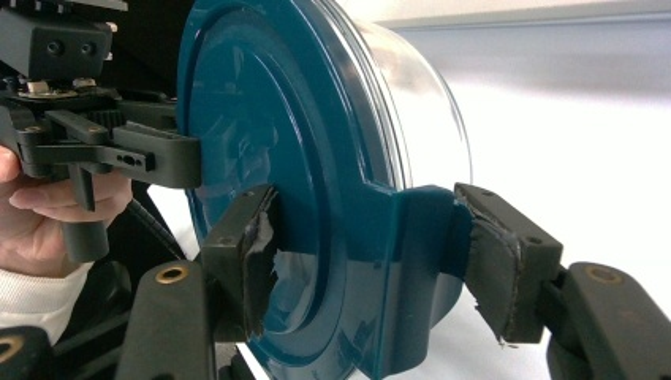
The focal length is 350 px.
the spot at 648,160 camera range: 6 inches
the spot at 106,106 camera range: 8 inches
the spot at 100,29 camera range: 8 inches
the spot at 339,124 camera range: 3 inches
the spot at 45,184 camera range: 8 inches
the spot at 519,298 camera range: 3 inches
